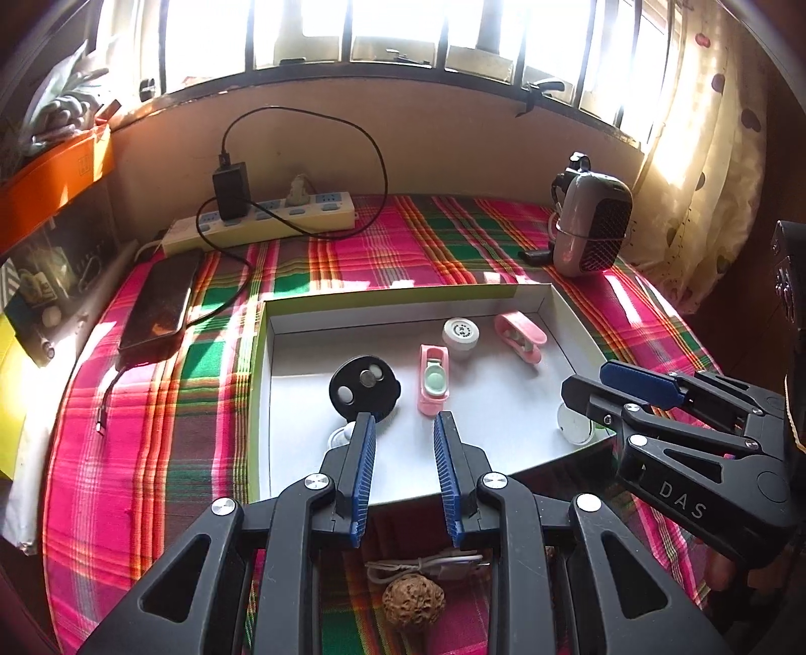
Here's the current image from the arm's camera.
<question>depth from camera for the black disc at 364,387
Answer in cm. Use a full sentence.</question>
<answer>In this image, the depth of the black disc at 364,387 is roughly 18.3 cm.</answer>
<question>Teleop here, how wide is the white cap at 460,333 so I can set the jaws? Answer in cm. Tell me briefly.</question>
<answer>For the white cap at 460,333, the width is 2.7 cm.</answer>
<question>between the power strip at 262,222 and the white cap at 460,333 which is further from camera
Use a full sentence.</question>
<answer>Comparing the white cap at 460,333 and the power strip at 262,222, the more distant object is the power strip.</answer>
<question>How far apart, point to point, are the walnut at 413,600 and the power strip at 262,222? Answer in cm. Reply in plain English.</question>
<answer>Straight-line distance, the walnut at 413,600 to the power strip at 262,222: 37.7 cm.</answer>
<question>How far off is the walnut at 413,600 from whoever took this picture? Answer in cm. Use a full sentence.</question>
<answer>The camera is separated from the walnut at 413,600 by 10.0 cm.</answer>
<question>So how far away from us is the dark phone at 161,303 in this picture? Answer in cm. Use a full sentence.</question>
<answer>The dark phone at 161,303 lies at roughly 23.0 cm from the camera.</answer>
